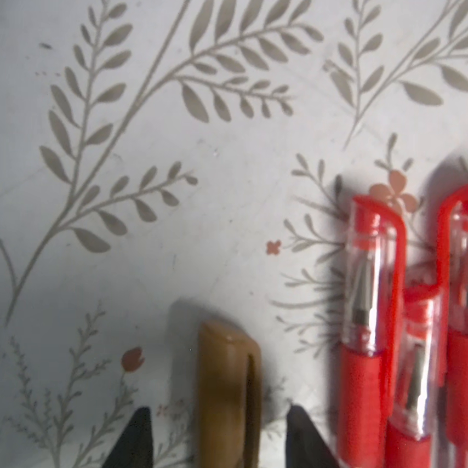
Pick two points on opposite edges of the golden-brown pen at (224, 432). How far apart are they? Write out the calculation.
Actual size ~ 1.7 cm
Opposite edges: (197, 432), (260, 433)
Size in the image = sqrt((260 - 197)**2 + (433 - 432)**2) = 63 px
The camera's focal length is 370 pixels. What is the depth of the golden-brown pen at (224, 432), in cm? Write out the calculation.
Depth = focal length * actual size / size in the image = 370 * 1.7 / 63 = 10.0 cm
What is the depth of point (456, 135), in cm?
9.3
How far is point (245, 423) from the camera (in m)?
0.098
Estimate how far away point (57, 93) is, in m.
0.091
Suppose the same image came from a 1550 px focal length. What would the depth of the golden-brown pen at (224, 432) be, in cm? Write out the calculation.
Depth = focal length * actual size / size in the image = 1550 * 1.7 / 63 = 41.8 cm
